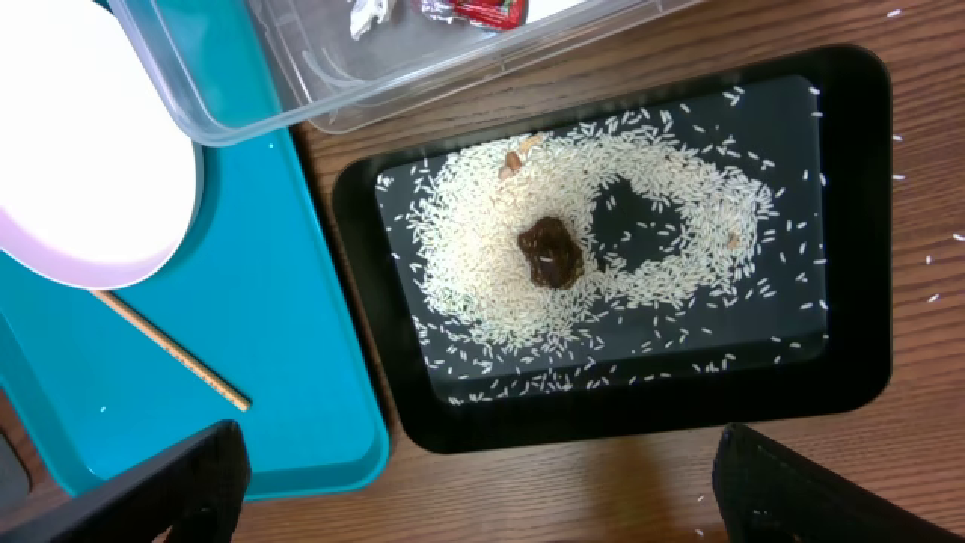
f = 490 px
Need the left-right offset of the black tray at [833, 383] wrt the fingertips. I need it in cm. My estimate is 20.7 centimeters to the right.
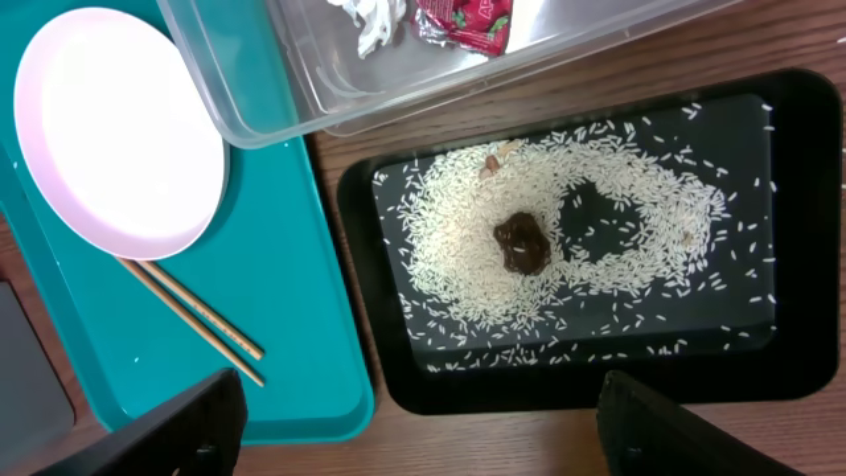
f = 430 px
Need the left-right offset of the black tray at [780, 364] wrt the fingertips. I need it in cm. My estimate is 23.1 centimeters to the right.
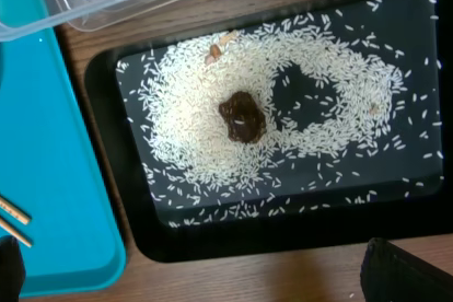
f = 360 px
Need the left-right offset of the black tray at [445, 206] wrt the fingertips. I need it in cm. My estimate is 20.6 centimeters to the right.
